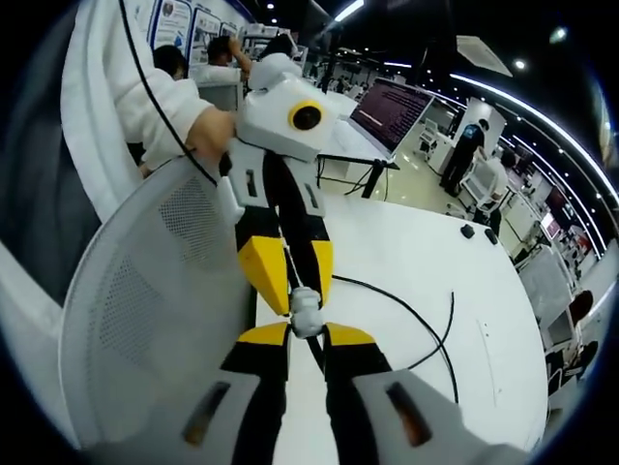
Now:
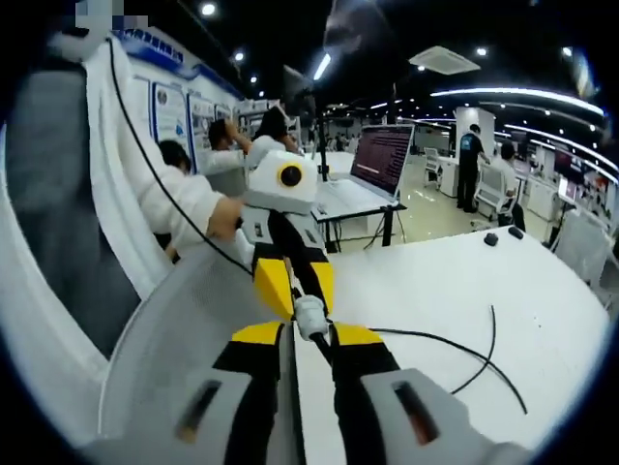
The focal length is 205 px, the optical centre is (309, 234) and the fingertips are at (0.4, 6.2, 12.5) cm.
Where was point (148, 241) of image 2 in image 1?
[118, 150]
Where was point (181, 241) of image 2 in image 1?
[155, 151]
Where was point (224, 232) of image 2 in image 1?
[205, 151]
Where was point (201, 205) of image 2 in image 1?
[184, 112]
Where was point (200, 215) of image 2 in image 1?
[181, 121]
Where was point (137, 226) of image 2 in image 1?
[108, 131]
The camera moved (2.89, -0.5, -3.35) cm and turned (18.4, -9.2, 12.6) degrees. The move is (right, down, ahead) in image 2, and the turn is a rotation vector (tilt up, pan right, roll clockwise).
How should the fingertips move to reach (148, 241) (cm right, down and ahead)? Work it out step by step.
In image 1: (118, 150)
Lens distortion: too large to triangulate
Depth by eye ~ 20.8 cm
Right of the camera ~ -21.2 cm
Down from the camera ~ 0.9 cm
From the fingertips = (right, down, depth) - fingertips = (-21.2, 0.9, 20.8) - (0.4, 6.2, 12.5) = (-21.6, -5.3, 8.3) cm
Between the fingers? no
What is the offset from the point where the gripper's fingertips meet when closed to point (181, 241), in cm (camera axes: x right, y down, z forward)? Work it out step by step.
In image 1: (155, 151)
Lens distortion: too large to triangulate
Depth by eye ~ 27.7 cm
Right of the camera ~ -20.2 cm
Down from the camera ~ 1.1 cm
From the fingertips = (right, down, depth) - fingertips = (-20.2, 1.1, 27.7) - (0.4, 6.2, 12.5) = (-20.6, -5.1, 15.2) cm
Between the fingers? no
